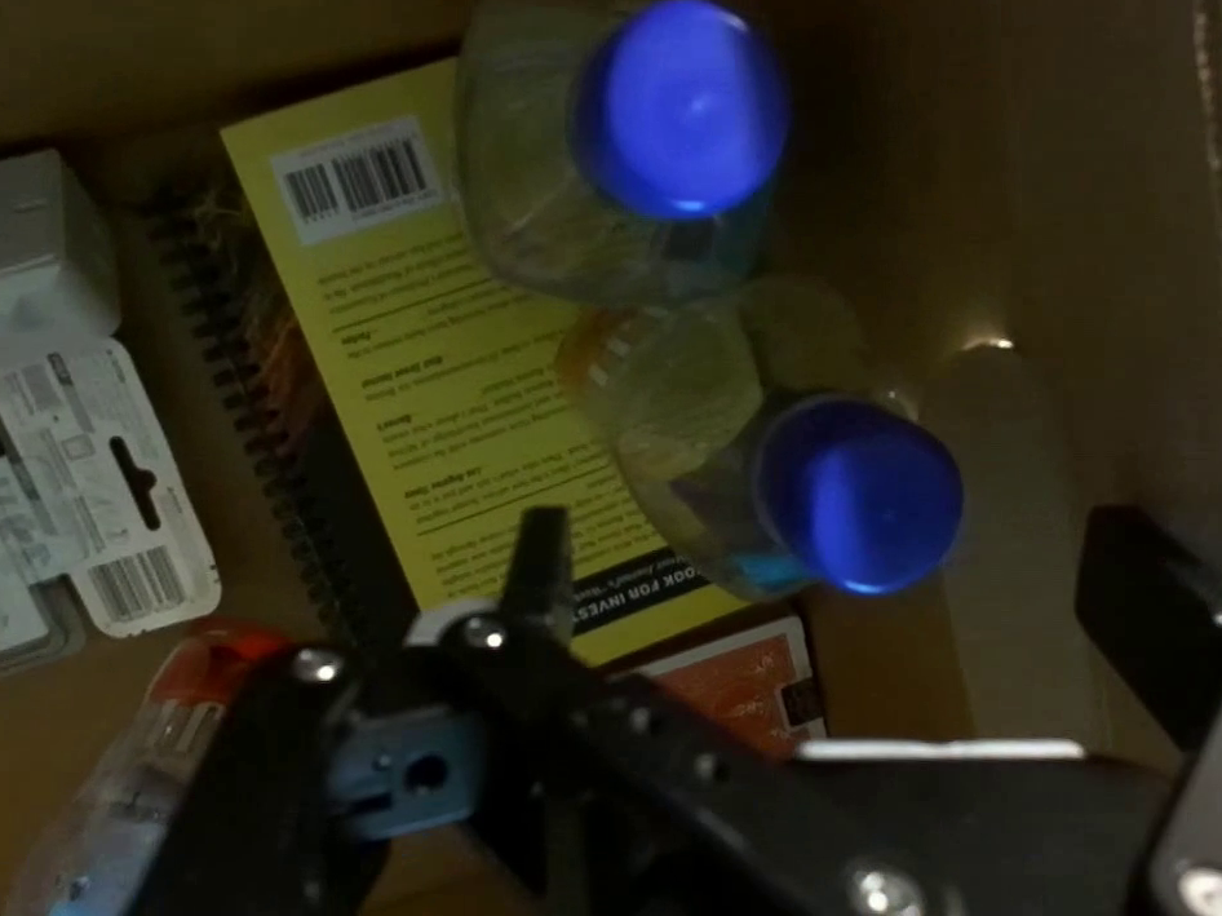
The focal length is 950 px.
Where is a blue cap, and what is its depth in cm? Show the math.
Position in the image: (681, 97)
Edge pixels: (604, 192), (759, 37)
Span in the image = √((759 − 604)² + (192 − 37)²) = 219 px
Real span ≈ 3.0 cm
Distance from the camera = focal length × real span / span in the image = 950 × 3.0 / 219 = 13.0 cm
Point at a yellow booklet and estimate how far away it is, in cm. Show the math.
Position in the image: (434, 339)
Edge pixels: (313, 101), (609, 659)
Span in the image = √((609 − 313)² + (659 − 101)²) = 632 px
Real span ≈ 20.9 cm
Distance from the camera = focal length × real span / span in the image = 950 × 20.9 / 632 = 31.4 cm
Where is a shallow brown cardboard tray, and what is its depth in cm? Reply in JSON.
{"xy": [1019, 200], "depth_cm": 15.3}
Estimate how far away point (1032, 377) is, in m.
0.17
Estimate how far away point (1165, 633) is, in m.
0.14
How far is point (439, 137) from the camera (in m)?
0.30
